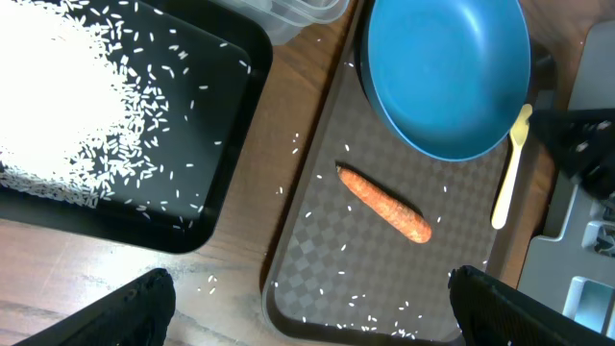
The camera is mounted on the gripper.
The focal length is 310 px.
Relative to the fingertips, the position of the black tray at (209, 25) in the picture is higher.
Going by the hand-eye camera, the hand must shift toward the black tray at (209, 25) up.
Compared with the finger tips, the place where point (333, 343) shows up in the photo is lower.
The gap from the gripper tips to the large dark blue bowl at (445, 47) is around 34.3cm.
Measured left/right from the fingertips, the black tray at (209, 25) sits 8.1cm to the left.
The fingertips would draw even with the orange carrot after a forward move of 20.7cm.
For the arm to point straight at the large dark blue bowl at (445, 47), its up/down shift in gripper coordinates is 4.6cm up.
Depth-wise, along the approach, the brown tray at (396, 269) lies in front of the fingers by 19.5cm.
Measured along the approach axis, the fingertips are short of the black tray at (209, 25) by 21.0cm.
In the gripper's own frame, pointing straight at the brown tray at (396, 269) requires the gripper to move down.
